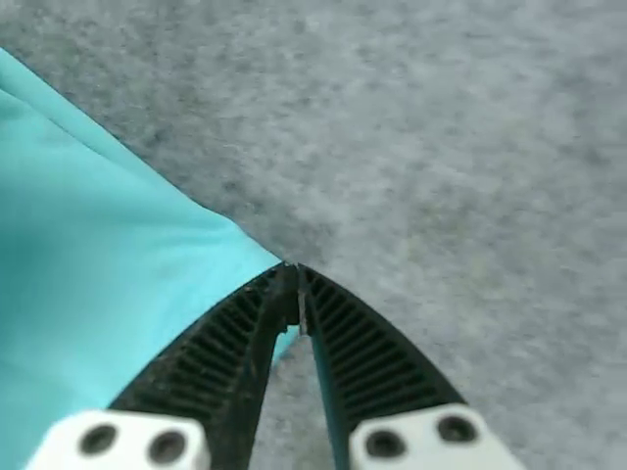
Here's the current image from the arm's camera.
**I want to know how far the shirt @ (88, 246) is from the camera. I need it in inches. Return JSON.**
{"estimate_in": 6.9}

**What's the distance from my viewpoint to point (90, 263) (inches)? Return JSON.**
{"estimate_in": 7.0}

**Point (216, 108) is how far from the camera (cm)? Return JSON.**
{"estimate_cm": 17.3}

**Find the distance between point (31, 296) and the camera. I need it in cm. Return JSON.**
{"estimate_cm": 18.0}

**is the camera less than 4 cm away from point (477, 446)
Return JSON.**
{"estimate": false}

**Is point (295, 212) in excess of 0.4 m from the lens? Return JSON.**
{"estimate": false}

